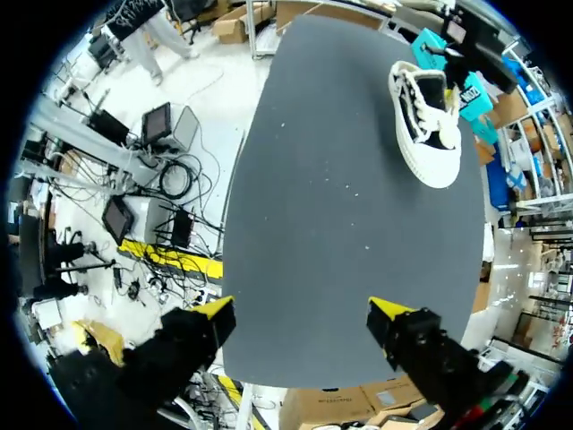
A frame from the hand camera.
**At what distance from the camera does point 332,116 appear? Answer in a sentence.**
The distance from the camera to point 332,116 comes out to 32.8 cm.

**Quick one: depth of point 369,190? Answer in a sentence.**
Seen from the camera, point 369,190 lies at a depth of 32.7 cm.

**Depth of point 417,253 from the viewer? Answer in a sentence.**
From the lens, point 417,253 is about 33.1 cm away.

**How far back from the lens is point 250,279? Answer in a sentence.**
The depth of point 250,279 is 30.1 cm.

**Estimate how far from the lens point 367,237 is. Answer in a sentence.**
By my estimate, point 367,237 is 32.2 cm from the camera.

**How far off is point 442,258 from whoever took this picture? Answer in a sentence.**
The estimated depth of point 442,258 from the camera is 33.9 cm.

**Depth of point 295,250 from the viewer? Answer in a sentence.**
From the lens, point 295,250 is about 30.9 cm away.

